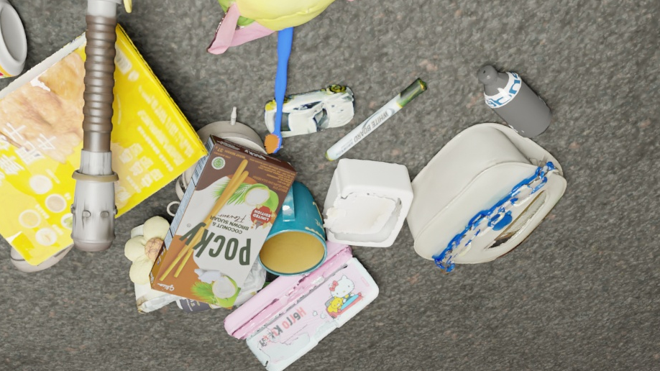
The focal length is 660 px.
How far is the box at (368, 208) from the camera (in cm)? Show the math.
Opposite edges: (324, 202), (412, 202)
Physical size ≈ 11.1 cm
Size in the image = 412 − 324 = 88 px
Distance from the camera = focal length × physical size ÷ size in the image = 660 × 11.1 ÷ 88 = 83.2 cm
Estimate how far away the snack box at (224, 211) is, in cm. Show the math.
Opposite edges: (256, 151), (189, 299)
Physical size ≈ 18.5 cm
Size in the image = √((256 − 189)² + (299 − 151)²) = 162 px
Distance from the camera = focal length × physical size ÷ size in the image = 660 × 18.5 ÷ 162 = 75.4 cm
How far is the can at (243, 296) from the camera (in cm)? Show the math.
Opposite edges: (178, 307), (265, 275)
Physical size ≈ 13.0 cm
Size in the image = √((265 − 178)² + (307 − 275)²) = 93 px
Distance from the camera = focal length × physical size ÷ size in the image = 660 × 13.0 ÷ 93 = 92.3 cm
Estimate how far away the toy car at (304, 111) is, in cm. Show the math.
Opposite edges: (265, 122), (354, 101)
Physical size ≈ 10.4 cm
Size in the image = √((354 − 265)² + (122 − 101)²) = 91 px
Distance from the camera = focal length × physical size ÷ size in the image = 660 × 10.4 ÷ 91 = 75.4 cm
